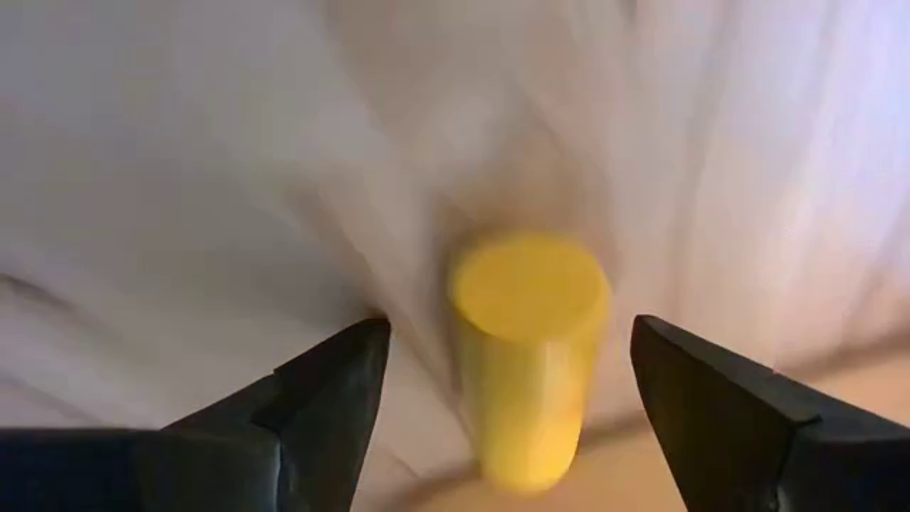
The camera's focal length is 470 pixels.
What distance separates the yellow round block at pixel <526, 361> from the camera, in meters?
0.090 meters

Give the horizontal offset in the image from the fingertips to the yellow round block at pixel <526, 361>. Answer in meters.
0.002 meters right

